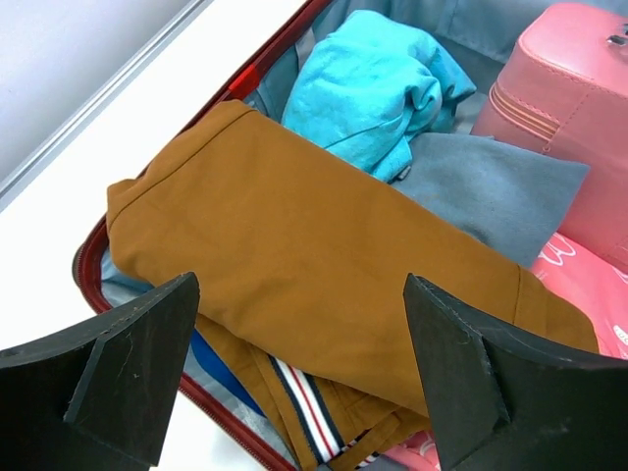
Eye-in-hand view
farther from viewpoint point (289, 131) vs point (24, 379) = point (289, 131)
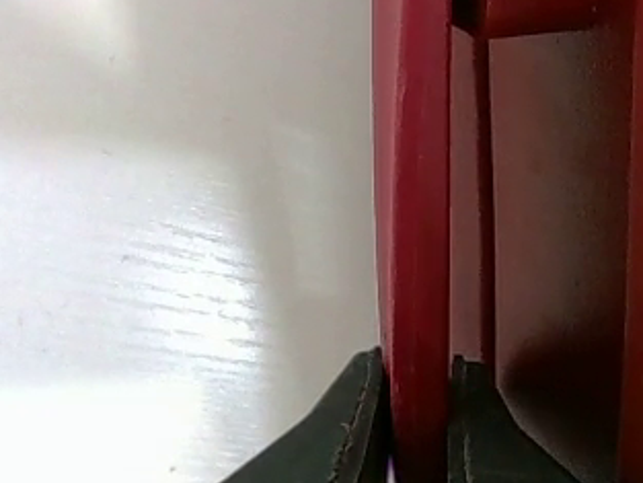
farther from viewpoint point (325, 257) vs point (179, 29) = point (325, 257)
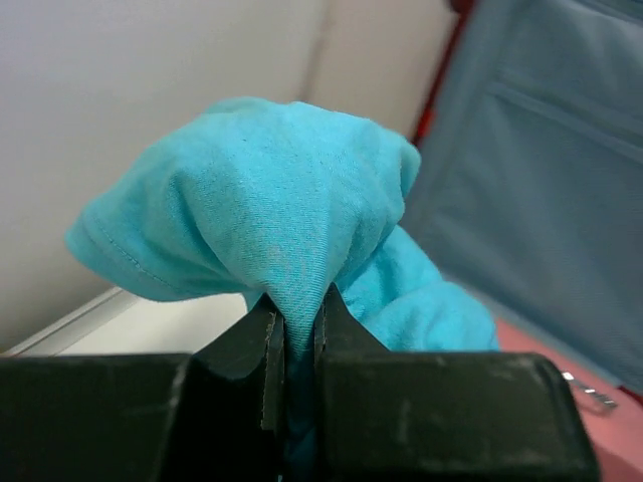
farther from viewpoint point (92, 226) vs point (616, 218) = point (616, 218)
